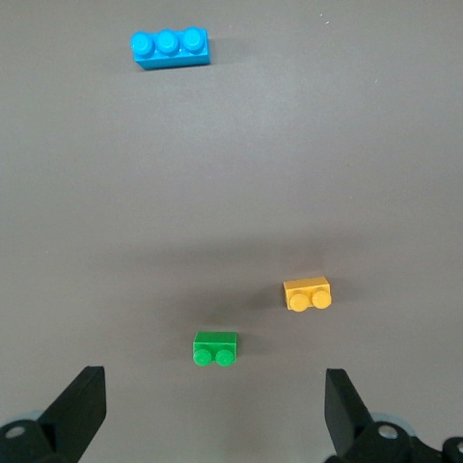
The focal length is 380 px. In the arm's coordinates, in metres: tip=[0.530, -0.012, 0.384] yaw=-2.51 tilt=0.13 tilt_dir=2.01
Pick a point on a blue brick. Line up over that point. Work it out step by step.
Blue brick: pixel (165, 48)
Going straight down, the gripper lands at: (240, 220)
Offset right in the image ≈ -0.087 m
Offset up in the image ≈ 0.223 m
Image right, in the arm's axes = (cos(yaw), sin(yaw)) = (cos(-2.51), sin(-2.51)) = (-0.807, -0.590)
Image up, in the arm's axes = (-sin(yaw), cos(yaw)) = (0.590, -0.807)
Move = offset right × image right + offset up × image up = -0.087 × (-0.807, -0.590) + 0.223 × (0.590, -0.807) = (0.202, -0.129) m
New position = tip + move = (0.530, -0.012) + (0.202, -0.129) = (0.732, -0.141) m
Length of the move = √(0.202² + (-0.129)²) = 0.240 m
Lined up before the move (within 0.02 m)? 0.240 ≥ 0.02, so no
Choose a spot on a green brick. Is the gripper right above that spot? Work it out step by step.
Green brick: pixel (212, 346)
Going straight down, the gripper lands at: (240, 220)
Offset right in the image ≈ -0.042 m
Offset up in the image ≈ -0.180 m
Image right, in the arm's axes = (cos(yaw), sin(yaw)) = (cos(-2.51), sin(-2.51)) = (-0.807, -0.590)
Image up, in the arm's axes = (-sin(yaw), cos(yaw)) = (0.590, -0.807)
Move = offset right × image right + offset up × image up = -0.042 × (-0.807, -0.590) + (-0.180) × (0.590, -0.807) = (-0.072, 0.170) m
New position = tip + move = (0.530, -0.012) + (-0.072, 0.170) = (0.458, 0.158) m
Length of the move = √((-0.072)² + 0.170²) = 0.185 m
Lined up (within 0.02 m)? 0.185 ≥ 0.02, so no
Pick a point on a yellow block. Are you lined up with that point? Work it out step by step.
Yellow block: pixel (305, 293)
Going straight down, the gripper lands at: (240, 220)
Offset right in the image ≈ 0.090 m
Offset up in the image ≈ -0.098 m
Image right, in the arm's axes = (cos(yaw), sin(yaw)) = (cos(-2.51), sin(-2.51)) = (-0.807, -0.590)
Image up, in the arm's axes = (-sin(yaw), cos(yaw)) = (0.590, -0.807)
Move = offset right × image right + offset up × image up = 0.090 × (-0.807, -0.590) + (-0.098) × (0.590, -0.807) = (-0.130, 0.026) m
New position = tip + move = (0.530, -0.012) + (-0.130, 0.026) = (0.400, 0.014) m
Length of the move = √((-0.130)² + 0.026²) = 0.133 m
Lined up (within 0.02 m)? 0.133 ≥ 0.02, so no
